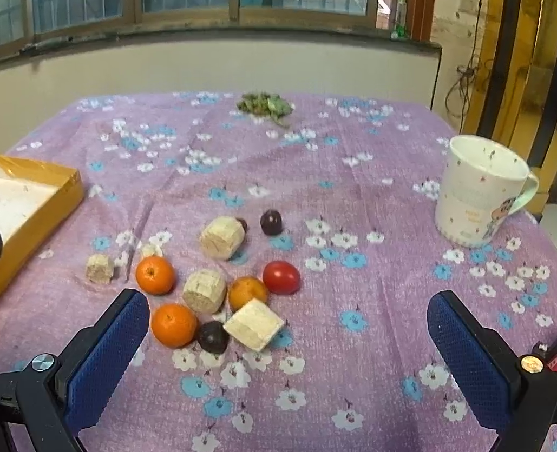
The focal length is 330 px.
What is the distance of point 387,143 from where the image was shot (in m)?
0.551

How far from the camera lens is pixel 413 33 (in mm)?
1157

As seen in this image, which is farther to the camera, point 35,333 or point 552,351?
point 35,333

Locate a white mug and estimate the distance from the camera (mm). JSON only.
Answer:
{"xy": [484, 192], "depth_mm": 288}

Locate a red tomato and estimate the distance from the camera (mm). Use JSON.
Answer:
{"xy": [282, 277], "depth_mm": 280}

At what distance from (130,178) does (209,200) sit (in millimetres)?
138

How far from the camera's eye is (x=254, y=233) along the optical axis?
0.353 metres

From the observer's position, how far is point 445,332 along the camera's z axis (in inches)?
3.66

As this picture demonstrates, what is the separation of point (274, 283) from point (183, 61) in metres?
1.256

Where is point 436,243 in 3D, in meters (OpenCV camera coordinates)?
(0.178, 0.022, 0.348)

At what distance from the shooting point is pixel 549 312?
25.3 cm

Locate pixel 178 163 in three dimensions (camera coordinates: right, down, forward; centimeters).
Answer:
(-14.7, -9.0, 46.5)

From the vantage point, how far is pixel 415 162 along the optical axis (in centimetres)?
49.8

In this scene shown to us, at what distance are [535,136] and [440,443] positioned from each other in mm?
1428

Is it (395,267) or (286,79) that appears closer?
(395,267)

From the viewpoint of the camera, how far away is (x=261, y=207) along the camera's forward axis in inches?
15.22

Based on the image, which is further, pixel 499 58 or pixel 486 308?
pixel 499 58

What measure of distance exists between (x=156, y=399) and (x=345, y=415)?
0.133m

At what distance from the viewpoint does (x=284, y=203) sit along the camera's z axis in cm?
39.5
